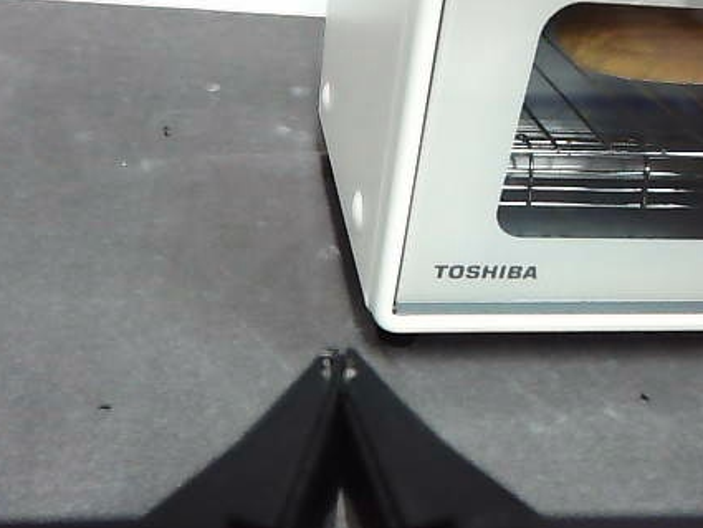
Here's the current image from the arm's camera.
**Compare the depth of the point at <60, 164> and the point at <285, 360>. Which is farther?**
point at <60, 164>

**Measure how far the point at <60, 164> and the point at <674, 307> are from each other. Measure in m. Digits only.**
0.333

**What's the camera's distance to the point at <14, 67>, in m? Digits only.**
0.546

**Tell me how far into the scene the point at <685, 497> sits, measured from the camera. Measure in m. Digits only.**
0.278

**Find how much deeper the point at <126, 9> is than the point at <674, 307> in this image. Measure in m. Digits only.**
0.376

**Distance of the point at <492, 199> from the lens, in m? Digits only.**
0.270

